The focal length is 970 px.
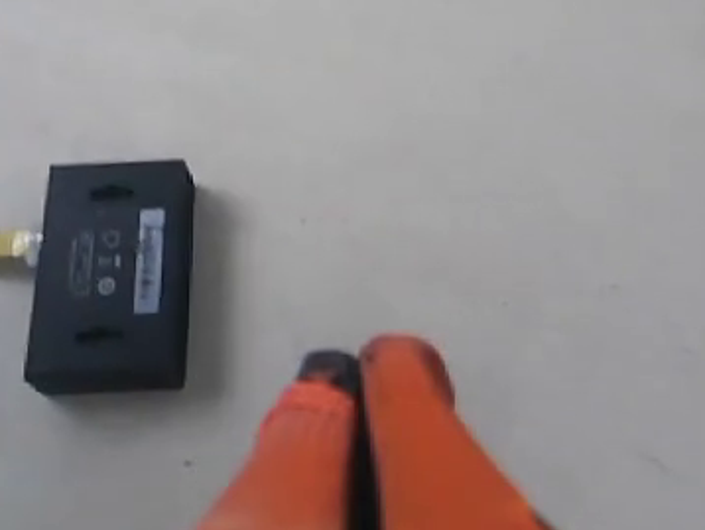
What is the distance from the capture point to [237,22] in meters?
0.42

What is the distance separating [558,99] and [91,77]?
0.662ft

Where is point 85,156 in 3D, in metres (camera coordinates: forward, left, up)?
(0.407, 0.112, 0.046)

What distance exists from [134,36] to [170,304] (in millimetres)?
138

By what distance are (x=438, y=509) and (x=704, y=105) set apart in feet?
1.16

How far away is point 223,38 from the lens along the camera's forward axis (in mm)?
422

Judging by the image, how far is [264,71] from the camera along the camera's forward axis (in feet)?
1.36

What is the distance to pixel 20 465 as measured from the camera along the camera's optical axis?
36.5 centimetres

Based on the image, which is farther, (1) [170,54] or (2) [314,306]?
(1) [170,54]

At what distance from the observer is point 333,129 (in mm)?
404

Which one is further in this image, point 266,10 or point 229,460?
point 266,10

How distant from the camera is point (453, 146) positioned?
0.40 metres

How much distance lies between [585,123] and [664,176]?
38mm

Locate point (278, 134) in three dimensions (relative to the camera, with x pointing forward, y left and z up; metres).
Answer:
(0.405, 0.031, 0.055)

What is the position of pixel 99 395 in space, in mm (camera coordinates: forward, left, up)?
(372, 95, -48)

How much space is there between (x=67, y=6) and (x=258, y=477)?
0.39 meters

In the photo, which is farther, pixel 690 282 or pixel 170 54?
pixel 170 54

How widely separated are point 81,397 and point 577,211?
204mm

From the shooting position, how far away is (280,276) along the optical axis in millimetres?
385

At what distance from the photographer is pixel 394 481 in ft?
0.29

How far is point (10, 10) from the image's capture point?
0.43 metres
